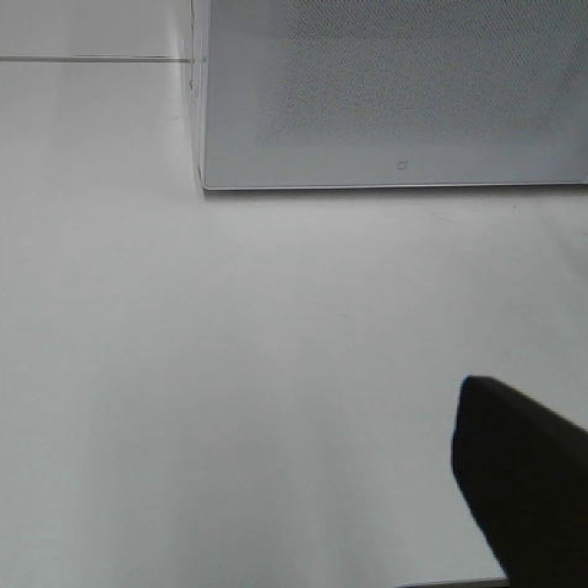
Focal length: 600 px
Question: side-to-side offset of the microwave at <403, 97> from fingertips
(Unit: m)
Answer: right: 0.152 metres

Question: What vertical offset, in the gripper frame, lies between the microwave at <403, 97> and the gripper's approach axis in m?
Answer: up: 0.028 metres

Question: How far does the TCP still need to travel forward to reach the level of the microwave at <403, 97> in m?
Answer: 0.385 metres

